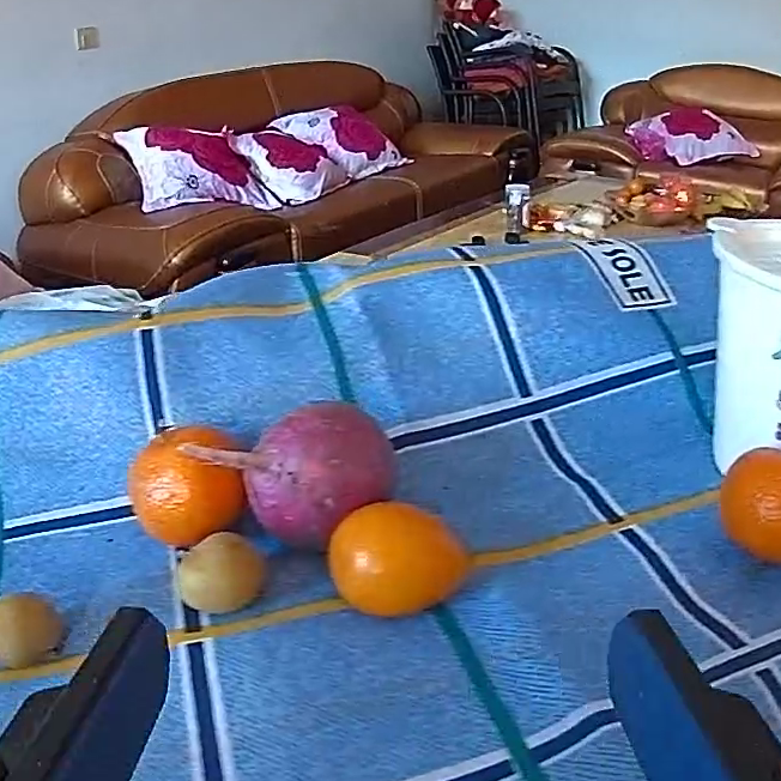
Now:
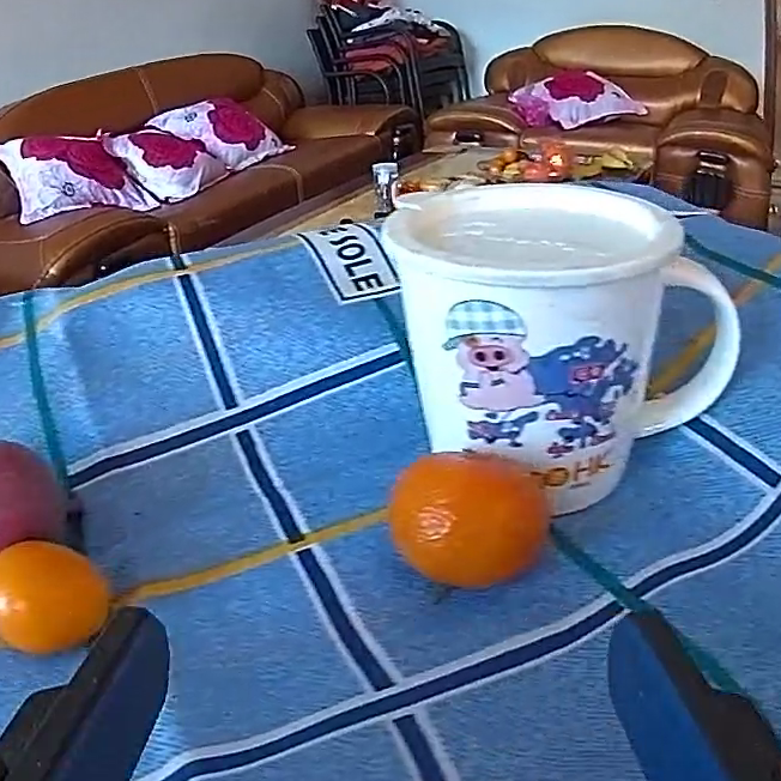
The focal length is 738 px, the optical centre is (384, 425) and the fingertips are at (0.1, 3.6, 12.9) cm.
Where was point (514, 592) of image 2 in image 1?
out of view
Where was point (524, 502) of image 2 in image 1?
out of view
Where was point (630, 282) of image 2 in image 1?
out of view
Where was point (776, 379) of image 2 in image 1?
out of view
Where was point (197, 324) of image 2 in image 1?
[492, 313]
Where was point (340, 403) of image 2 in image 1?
[624, 401]
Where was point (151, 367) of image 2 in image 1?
[448, 350]
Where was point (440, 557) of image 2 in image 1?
[779, 535]
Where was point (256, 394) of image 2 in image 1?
[550, 386]
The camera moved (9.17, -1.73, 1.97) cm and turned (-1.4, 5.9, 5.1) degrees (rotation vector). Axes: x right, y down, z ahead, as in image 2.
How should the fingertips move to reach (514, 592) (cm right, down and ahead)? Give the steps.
Same point in image 1: out of view, so can't triangulate
Depth by eye: about 22.1 cm
Right of the camera: about 4.0 cm
Down from the camera: about 5.2 cm
Offset = (right, down, depth) - fingertips = (4.0, 5.2, 22.1) - (0.1, 3.6, 12.9) = (3.9, 1.6, 9.2) cm
Would closing now pinch that exact spot? no
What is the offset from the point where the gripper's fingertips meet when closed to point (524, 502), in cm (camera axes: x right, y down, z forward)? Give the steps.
Same point in image 1: out of view, so can't triangulate
Depth by eye: about 21.0 cm
Right of the camera = (x - centre x) * depth / focal length = (524 - 384) * 21.0 / 738 = 4.0 cm
Down from the camera = (y - centre y) * depth / focal length = (502 - 425) * 21.0 / 738 = 2.2 cm
Offset = (right, down, depth) - fingertips = (4.0, 2.2, 21.0) - (0.1, 3.6, 12.9) = (3.9, -1.4, 8.1) cm
Would closing now pinch that exact spot? no
